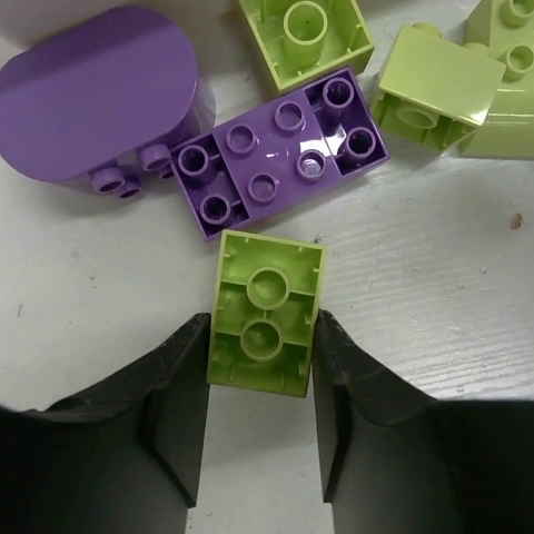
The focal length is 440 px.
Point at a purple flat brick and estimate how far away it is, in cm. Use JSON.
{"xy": [282, 150], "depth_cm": 13.4}
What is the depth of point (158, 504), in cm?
7.9
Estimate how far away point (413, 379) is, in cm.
15.6
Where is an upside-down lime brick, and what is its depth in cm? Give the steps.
Position in the image: (265, 312)
Edge pixels: (254, 390), (274, 238)
Span in pixels = sqrt((274 - 254)^2 + (390 - 238)^2) = 153 px
Physical span ≈ 4.7 cm
Distance = focal length * physical span / span in pixels = 440 * 4.7 / 153 = 13.5 cm
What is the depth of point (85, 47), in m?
0.121
